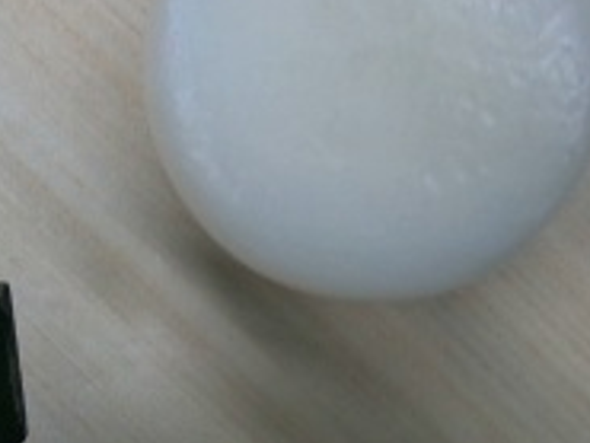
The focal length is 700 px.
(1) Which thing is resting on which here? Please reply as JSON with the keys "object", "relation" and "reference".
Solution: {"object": "rounded white object", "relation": "on", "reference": "wood-grained surface"}
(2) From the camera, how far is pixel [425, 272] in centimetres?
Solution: 9.6
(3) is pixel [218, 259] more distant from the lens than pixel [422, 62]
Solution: yes
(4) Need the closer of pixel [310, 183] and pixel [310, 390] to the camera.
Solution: pixel [310, 183]
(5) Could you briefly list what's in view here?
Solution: A rounded white object, a pale wood-look surface, and a dark piece at the left edge.
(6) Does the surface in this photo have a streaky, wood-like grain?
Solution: Yes, it does.
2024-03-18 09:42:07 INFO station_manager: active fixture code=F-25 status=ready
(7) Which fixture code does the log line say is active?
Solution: F-25
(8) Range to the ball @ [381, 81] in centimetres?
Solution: 9.2
